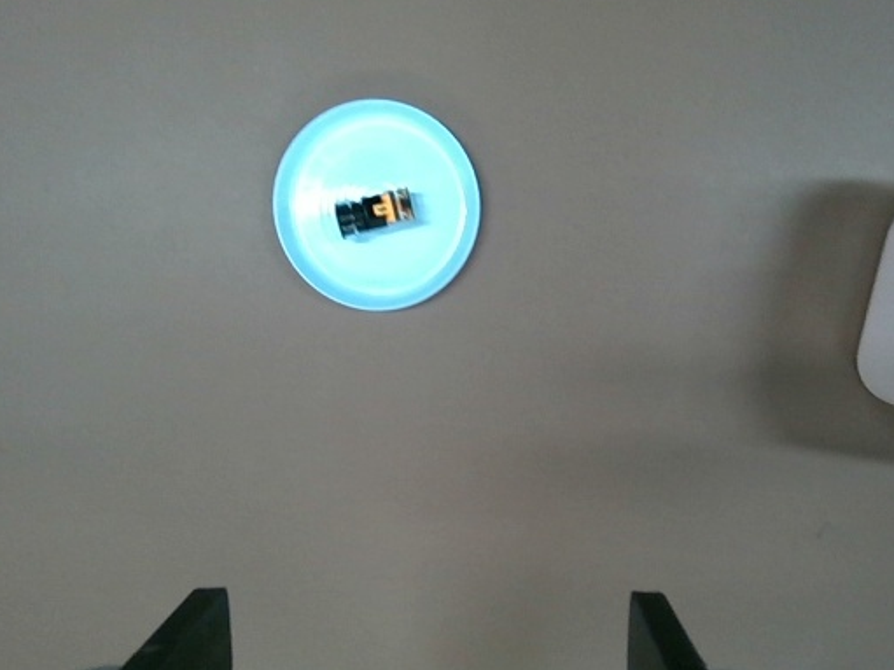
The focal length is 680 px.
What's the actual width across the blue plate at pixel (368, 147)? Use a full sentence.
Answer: The blue plate at pixel (368, 147) has a width of 18.6 cm.
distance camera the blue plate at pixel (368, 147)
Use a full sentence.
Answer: Seen from the camera, the blue plate at pixel (368, 147) lies at a depth of 61.0 cm.
